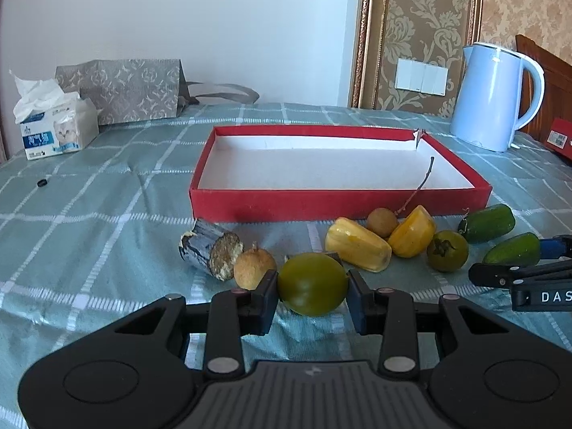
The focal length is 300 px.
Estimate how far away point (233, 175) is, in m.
0.336
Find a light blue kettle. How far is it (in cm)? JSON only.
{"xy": [485, 119], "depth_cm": 55.0}
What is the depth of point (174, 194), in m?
0.292
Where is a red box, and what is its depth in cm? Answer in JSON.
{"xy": [253, 174], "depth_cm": 34.4}
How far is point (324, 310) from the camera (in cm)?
13.3
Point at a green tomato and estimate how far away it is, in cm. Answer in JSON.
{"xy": [311, 282], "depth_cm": 13.0}
